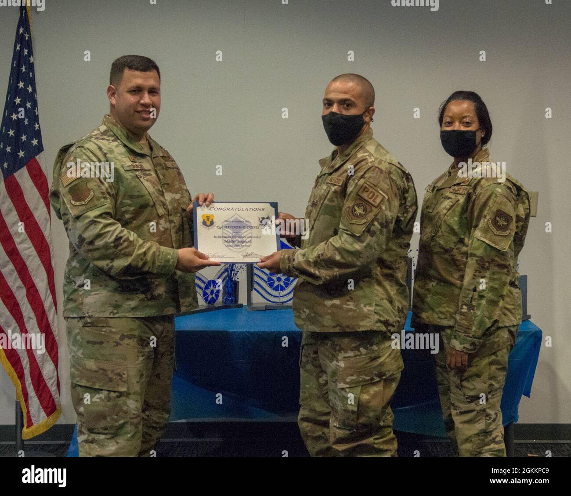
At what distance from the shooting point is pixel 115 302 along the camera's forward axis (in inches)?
88.5

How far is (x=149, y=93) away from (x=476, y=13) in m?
2.26

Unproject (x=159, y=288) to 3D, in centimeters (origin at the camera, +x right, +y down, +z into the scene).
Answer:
(-49, 16, 233)

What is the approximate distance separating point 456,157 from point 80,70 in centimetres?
240

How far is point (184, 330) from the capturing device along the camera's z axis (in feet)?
9.69

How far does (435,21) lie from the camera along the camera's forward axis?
3635 mm

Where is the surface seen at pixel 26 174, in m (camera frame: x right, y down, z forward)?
(-1.45, -0.41, 3.33)

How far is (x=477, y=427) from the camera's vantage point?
2.33m

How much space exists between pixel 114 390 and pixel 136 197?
0.73 meters

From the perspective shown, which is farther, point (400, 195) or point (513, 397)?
point (513, 397)

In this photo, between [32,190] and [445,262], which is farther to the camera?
[32,190]

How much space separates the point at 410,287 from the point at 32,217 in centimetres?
216

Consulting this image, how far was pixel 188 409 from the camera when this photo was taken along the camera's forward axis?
3.12 metres

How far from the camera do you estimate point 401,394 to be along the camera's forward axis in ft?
9.97

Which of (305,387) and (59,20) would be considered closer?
(305,387)

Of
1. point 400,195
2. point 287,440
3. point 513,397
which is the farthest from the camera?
point 287,440

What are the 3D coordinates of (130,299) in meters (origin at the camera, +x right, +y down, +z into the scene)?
(-0.59, 0.20, 2.26)

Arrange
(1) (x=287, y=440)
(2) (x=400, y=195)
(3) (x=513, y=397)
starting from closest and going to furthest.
(2) (x=400, y=195) → (3) (x=513, y=397) → (1) (x=287, y=440)

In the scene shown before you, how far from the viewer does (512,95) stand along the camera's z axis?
12.0 ft

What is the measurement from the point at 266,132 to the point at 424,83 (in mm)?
1025

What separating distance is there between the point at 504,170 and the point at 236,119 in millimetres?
1859

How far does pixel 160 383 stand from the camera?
97.0 inches

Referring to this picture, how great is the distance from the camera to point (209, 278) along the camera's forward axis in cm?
371
